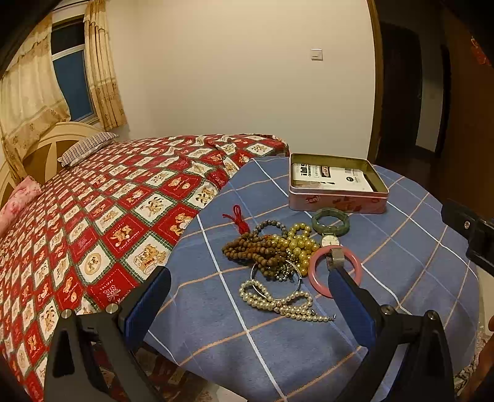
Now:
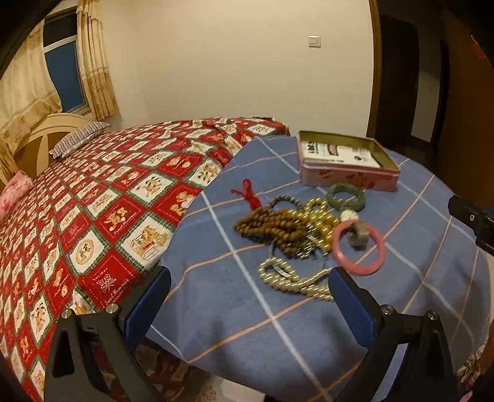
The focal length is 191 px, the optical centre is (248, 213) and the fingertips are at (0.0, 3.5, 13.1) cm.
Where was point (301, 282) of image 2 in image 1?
[274, 303]
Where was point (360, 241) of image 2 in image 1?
[336, 266]
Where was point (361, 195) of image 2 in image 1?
[346, 219]
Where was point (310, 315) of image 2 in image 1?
[280, 331]
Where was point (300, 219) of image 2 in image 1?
[280, 245]
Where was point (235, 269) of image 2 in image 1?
[220, 288]
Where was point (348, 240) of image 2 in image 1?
[326, 264]
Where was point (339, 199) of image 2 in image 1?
[322, 224]
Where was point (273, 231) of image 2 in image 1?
[254, 256]
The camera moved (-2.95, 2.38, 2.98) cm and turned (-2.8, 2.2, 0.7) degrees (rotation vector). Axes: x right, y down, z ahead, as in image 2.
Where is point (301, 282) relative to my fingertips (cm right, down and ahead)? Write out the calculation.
In image 1: (274, 303)
Lens distortion: small
Without the rotation = (274, 303) rotated by (2.8, -2.2, -0.7) degrees = (267, 291)
Parallax in x = 267 - 301 = -34 px
Pixels from centre = 267 - 248 = 19 px
Depth = (focal length * move right - pixels from centre * move ahead) / parallax = (191 * (-2.95) - 19 * 2.98) / (-34) = (-563.45 - 56.62) / (-34) = -620.07 / (-34) = 18.2 cm
Right of the camera: about 5.4 cm
Down from the camera: about 7.2 cm
Offset = (right, down, depth) - fingertips = (5.4, 7.2, 18.2) - (0.0, 3.5, 13.1) = (5.4, 3.7, 5.1) cm
Between the fingers? no
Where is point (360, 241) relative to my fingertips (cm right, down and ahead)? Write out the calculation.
In image 1: (336, 266)
Lens distortion: too large to triangulate
Estimated depth: about 20.4 cm
Right of the camera: about 13.8 cm
Down from the camera: about 3.6 cm
Offset = (right, down, depth) - fingertips = (13.8, 3.6, 20.4) - (0.0, 3.5, 13.1) = (13.8, 0.1, 7.3) cm
Between the fingers? no
